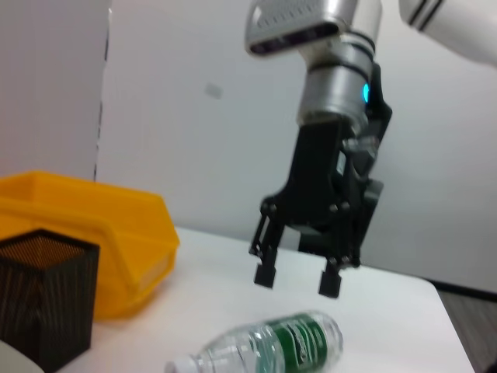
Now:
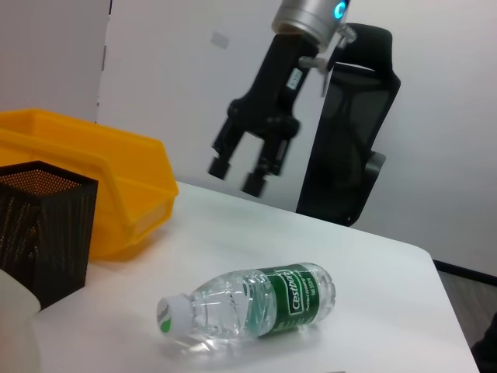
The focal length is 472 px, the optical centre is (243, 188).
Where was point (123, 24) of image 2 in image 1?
[118, 80]
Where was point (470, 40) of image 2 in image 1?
[457, 64]
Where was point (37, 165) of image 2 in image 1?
[40, 233]
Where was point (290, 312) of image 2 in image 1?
[299, 364]
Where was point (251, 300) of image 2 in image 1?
[258, 356]
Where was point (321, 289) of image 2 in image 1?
[328, 338]
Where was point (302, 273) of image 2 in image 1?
[308, 324]
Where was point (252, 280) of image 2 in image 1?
[258, 336]
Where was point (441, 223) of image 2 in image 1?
[446, 245]
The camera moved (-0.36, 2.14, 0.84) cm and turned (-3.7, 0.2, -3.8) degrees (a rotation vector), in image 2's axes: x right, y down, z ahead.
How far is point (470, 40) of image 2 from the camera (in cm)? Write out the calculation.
Same point in image 1: (457, 64)
Lens distortion: small
With the camera's turn undone = (457, 64) rotated by (3.7, -0.2, 3.8) degrees = (468, 46)
Shift in y = 46 - 40 = 6 px, too small to triangulate
Depth by eye: about 227.0 cm
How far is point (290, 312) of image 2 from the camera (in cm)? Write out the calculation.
Same point in image 1: (299, 364)
Lens distortion: small
With the camera's turn undone = (299, 364) rotated by (3.7, -0.2, 3.8) degrees = (286, 333)
Shift in y = 333 - 312 = 21 px
Pixels from centre = 333 - 188 = 145 px
Depth = (focal length * move down - pixels from centre * move ahead) / shift = (472 * 2.14 - 145 * 0.84) / 21 = (1010.08 - 121.8) / 21 = 888.28 / 21 = 42.3 cm
